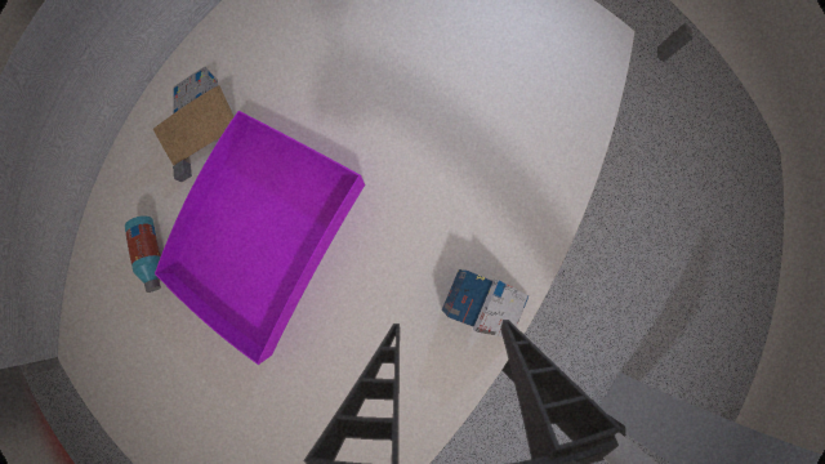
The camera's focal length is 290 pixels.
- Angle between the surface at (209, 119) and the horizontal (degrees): 45
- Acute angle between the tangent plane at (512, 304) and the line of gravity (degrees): 51
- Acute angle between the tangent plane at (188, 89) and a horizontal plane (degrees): 0
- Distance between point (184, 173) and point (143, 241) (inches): 5.3
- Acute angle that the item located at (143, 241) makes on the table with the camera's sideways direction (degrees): 65
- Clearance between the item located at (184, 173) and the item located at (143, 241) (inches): 3.3
